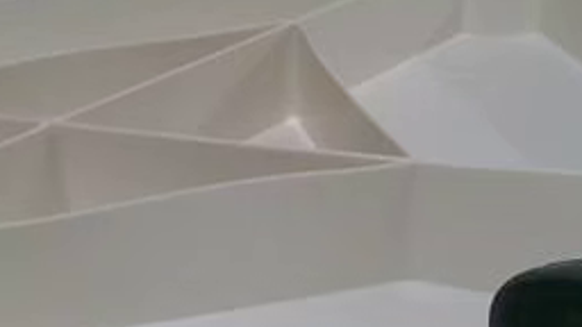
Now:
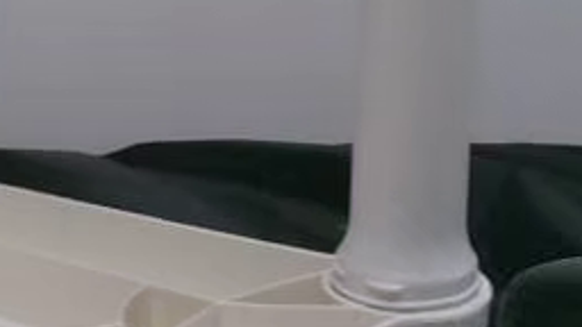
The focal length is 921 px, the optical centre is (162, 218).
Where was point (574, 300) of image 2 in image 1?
on the gripper
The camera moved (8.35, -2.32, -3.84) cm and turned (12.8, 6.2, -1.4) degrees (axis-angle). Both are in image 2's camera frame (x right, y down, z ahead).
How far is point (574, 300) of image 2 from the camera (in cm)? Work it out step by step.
In image 1: it moves with the camera, so can't triangulate
Depth by eye ≈ 9.1 cm
